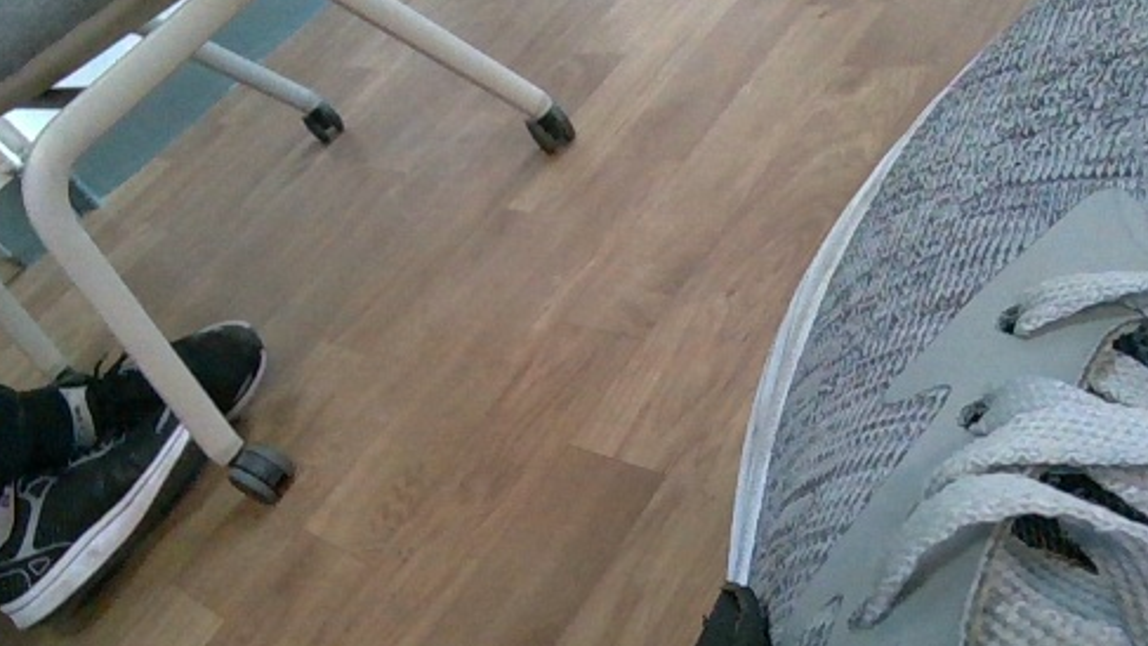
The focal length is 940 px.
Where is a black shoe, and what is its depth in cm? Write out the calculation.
Location: (81, 517)
Edge pixels: (47, 475), (125, 553)
Apparent size = sqrt((125 - 47)^2 + (553 - 475)^2) = 110 px
Real size: about 11.0 cm
Depth = focal length * real size / apparent size = 940 * 11.0 / 110 = 94.0 cm
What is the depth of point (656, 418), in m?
0.81
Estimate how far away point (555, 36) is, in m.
1.43
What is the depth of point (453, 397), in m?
0.96
